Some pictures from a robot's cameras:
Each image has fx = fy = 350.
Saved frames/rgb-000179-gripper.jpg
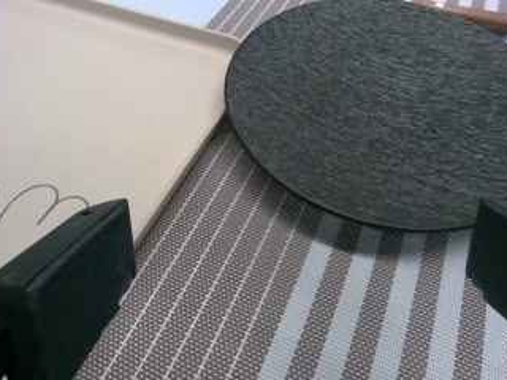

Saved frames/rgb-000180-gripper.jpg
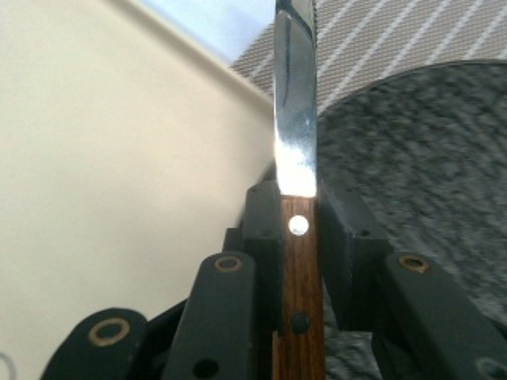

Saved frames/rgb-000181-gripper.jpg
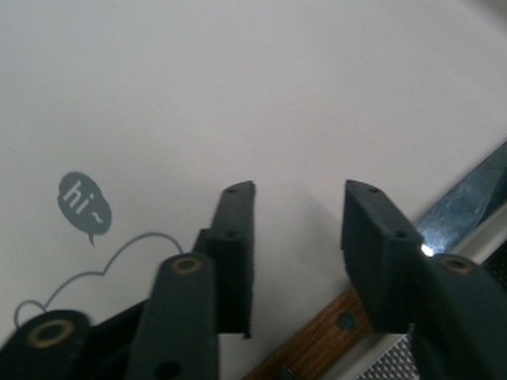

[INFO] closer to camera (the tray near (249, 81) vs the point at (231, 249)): The point at (231, 249).
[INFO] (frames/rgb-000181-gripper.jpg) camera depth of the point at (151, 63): 156 millimetres.
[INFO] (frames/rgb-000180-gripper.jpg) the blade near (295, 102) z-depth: 95 millimetres.
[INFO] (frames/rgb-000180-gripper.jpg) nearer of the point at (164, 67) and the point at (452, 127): The point at (452, 127).
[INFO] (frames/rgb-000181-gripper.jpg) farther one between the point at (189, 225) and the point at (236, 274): The point at (189, 225).
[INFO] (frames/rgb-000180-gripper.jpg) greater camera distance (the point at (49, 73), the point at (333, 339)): The point at (49, 73).
